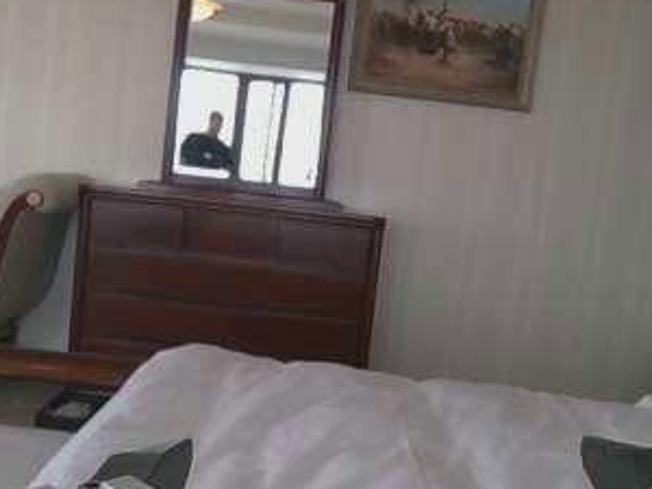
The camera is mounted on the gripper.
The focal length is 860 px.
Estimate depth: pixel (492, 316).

Approximately 3.81 m

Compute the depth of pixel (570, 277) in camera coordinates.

Approximately 3.81 m

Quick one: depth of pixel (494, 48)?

Approximately 3.71 m

